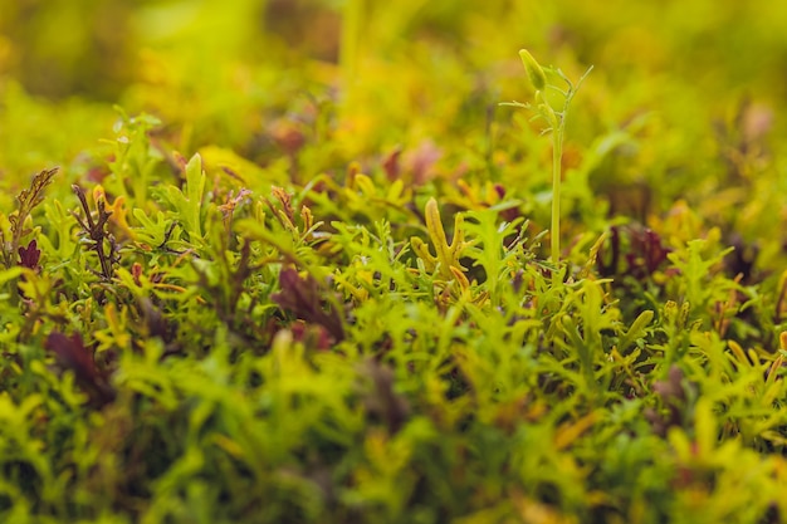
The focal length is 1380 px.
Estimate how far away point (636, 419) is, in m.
0.30
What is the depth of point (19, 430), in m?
0.28
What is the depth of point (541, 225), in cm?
38.3
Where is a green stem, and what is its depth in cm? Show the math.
Position in the image: (556, 190)
Edges: (555, 263), (561, 117)
Span in pixels = √((561 − 555)² + (263 − 117)²) = 146 px
Physical span ≈ 3.5 cm
Distance from the camera = focal length × physical span ÷ span in pixels = 1380 × 3.5 ÷ 146 = 33.1 cm
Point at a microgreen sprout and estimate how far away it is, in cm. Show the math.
Position in the image: (551, 127)
Edges: (526, 49), (558, 260)
Span in pixels = √((558 − 526)² + (260 − 49)²) = 213 px
Physical span ≈ 5.1 cm
Distance from the camera = focal length × physical span ÷ span in pixels = 1380 × 5.1 ÷ 213 = 33.0 cm
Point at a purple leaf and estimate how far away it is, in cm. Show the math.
Position in the image: (81, 366)
Edges: (53, 332), (110, 401)
Span in pixels = √((110 − 53)² + (401 − 332)²) = 89 px
Physical span ≈ 1.9 cm
Distance from the camera = focal length × physical span ÷ span in pixels = 1380 × 1.9 ÷ 89 = 29.5 cm
